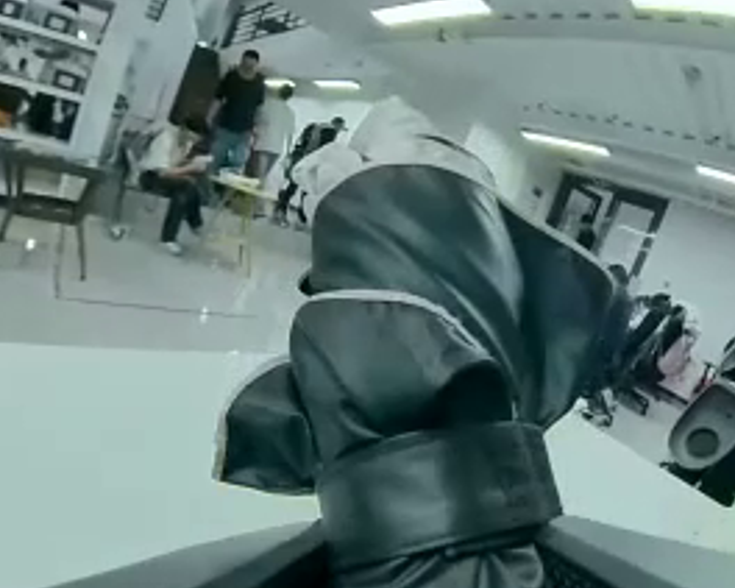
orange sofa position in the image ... no orange sofa visible
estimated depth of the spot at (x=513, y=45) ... 11 feet
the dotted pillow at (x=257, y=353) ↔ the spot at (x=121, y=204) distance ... not in view
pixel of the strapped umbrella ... (x=441, y=500)
